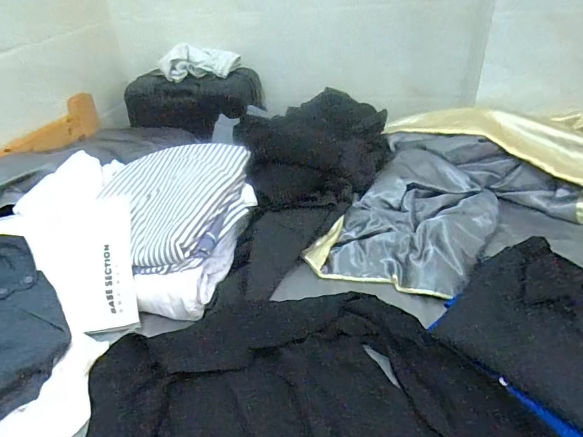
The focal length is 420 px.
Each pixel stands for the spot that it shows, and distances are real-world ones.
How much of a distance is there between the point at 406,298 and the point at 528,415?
0.916 feet

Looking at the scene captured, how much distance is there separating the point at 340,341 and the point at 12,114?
1.232 m

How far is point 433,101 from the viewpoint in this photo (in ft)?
4.926

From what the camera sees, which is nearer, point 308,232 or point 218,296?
point 218,296

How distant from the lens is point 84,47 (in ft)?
4.774

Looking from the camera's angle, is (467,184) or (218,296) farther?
(467,184)

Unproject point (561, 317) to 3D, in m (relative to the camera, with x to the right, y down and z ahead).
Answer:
(0.397, 0.146, 0.645)

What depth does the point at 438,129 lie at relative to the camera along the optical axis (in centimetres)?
111.3

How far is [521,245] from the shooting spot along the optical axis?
0.780m

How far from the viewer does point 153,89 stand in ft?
4.785

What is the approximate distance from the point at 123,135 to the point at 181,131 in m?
0.197

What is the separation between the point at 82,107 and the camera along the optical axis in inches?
56.61

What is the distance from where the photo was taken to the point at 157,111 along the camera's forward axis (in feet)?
4.861

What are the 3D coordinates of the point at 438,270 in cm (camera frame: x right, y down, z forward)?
(28.8, 10.3, 84.2)

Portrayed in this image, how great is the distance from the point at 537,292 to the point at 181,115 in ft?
4.024

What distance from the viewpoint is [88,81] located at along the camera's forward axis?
4.889 ft

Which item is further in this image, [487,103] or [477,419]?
[487,103]

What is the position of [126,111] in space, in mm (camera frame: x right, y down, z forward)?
(-662, -430, 1623)

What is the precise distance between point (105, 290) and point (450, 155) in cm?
87.0

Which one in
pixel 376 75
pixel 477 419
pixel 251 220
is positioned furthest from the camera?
pixel 376 75

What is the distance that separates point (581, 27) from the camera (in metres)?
1.174

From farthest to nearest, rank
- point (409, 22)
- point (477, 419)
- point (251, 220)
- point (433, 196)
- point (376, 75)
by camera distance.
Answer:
point (376, 75), point (409, 22), point (433, 196), point (251, 220), point (477, 419)

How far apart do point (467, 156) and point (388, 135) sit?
227mm
